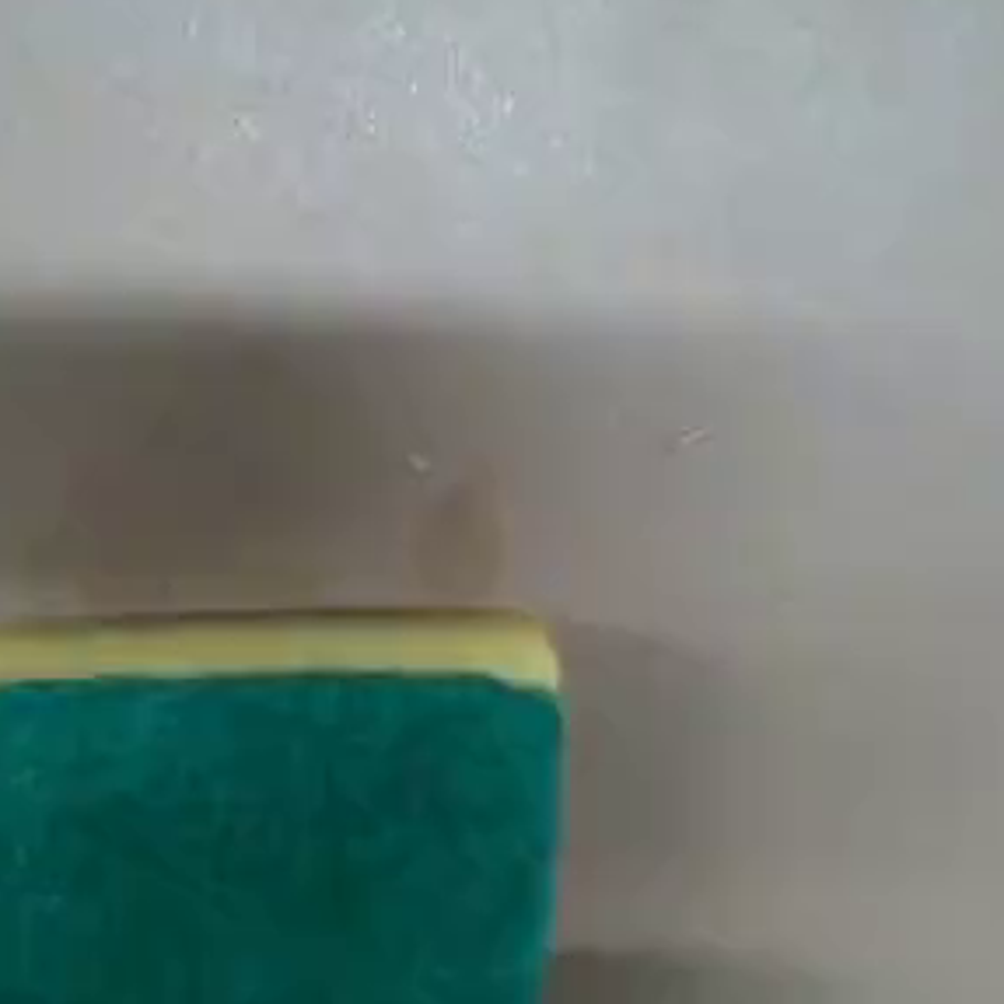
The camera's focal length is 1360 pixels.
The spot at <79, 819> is 3cm above the work surface.
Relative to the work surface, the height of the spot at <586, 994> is 0cm.
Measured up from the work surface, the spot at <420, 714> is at 3cm.
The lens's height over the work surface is 16cm.
